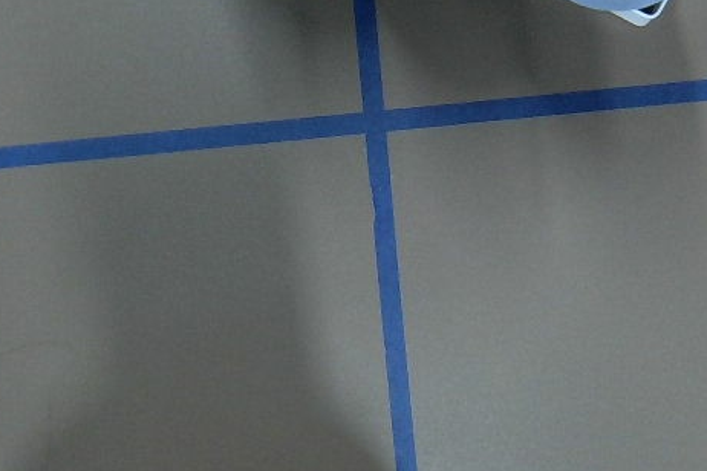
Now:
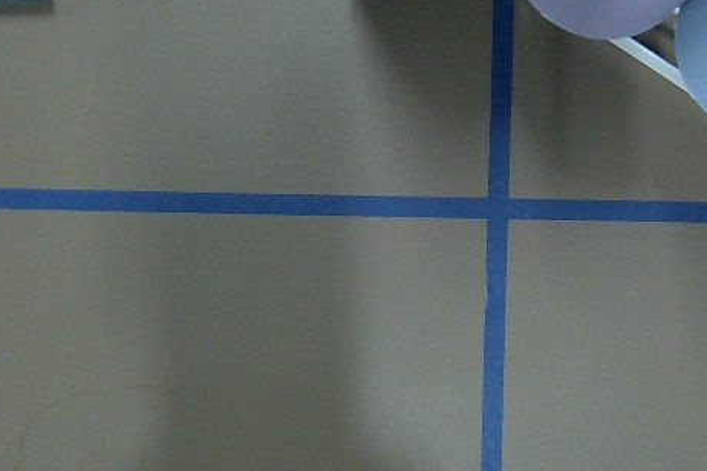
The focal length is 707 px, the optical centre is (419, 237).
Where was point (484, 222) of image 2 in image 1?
[362, 138]
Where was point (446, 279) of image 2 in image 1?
[330, 199]
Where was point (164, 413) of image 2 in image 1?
[65, 366]
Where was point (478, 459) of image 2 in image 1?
[384, 375]
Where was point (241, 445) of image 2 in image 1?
[146, 389]
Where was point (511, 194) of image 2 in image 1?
[386, 106]
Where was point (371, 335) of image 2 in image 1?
[262, 264]
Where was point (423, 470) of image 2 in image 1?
[330, 392]
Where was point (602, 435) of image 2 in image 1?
[504, 337]
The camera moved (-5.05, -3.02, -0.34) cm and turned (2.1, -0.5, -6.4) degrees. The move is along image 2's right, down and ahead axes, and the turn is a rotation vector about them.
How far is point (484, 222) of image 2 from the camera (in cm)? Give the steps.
Match in image 1: (362, 138)
Lens distortion: small
Corrected for the turn = (362, 138) rotated by (-2.1, 0.5, 6.4) degrees = (378, 159)
Disparity in x = 378 - 484 = -106 px
Pixels from centre = 378 - 419 = -41 px
Depth = (focal length × move right - pixels from centre × move ahead) / disparity = (707 × (-5.05) - (-41) × (-0.34)) / (-106) = (-3570.35 - 13.94) / (-106) = -3584.29 / (-106) = 33.8 cm
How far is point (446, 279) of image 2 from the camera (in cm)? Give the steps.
Match in image 1: (330, 199)
Lens distortion: small
Corrected for the turn = (330, 199) rotated by (-2.1, 0.5, 6.4) degrees = (340, 216)
Disparity in x = 340 - 446 = -106 px
Pixels from centre = 340 - 419 = -79 px
Depth = (focal length × move right - pixels from centre × move ahead) / disparity = (707 × (-5.05) - (-79) × (-0.34)) / (-106) = (-3570.35 - 26.86) / (-106) = -3597.21 / (-106) = 33.9 cm
